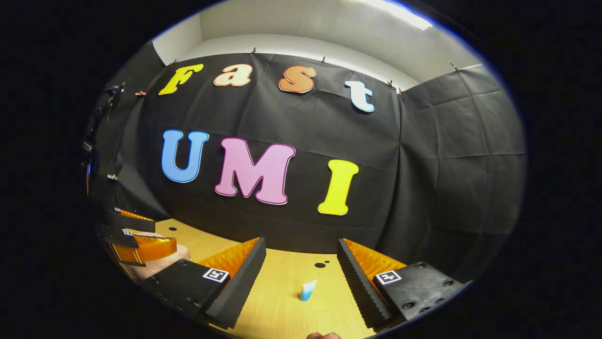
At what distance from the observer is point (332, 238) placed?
0.73 m

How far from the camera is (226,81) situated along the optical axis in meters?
0.63

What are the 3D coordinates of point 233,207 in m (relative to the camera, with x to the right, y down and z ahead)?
(-0.339, 0.191, 0.670)

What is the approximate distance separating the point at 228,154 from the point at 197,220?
0.48m

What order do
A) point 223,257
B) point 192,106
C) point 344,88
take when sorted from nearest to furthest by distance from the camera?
point 223,257, point 192,106, point 344,88

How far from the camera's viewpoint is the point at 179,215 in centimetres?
64.8

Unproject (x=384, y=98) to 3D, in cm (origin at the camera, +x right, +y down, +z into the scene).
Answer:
(56.2, -59.1, 79.6)

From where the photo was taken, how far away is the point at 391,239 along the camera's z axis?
0.68 metres

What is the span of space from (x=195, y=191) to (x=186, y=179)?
0.10 metres

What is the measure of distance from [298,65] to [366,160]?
0.79 m

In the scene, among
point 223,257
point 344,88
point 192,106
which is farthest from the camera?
point 344,88

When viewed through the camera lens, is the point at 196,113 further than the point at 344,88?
No

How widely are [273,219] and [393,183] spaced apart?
2.330 feet

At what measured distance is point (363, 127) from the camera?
0.74 m

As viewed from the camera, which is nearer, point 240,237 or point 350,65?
point 240,237

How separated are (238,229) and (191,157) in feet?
1.62

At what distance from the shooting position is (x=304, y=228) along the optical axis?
71.4cm

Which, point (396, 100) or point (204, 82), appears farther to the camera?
point (396, 100)

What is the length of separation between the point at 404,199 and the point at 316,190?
51.3 cm

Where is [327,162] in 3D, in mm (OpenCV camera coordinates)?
(120, -63, 708)

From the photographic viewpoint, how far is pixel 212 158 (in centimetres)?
63.6

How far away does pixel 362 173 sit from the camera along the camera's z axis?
0.74m

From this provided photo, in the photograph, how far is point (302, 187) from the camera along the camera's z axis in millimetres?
696
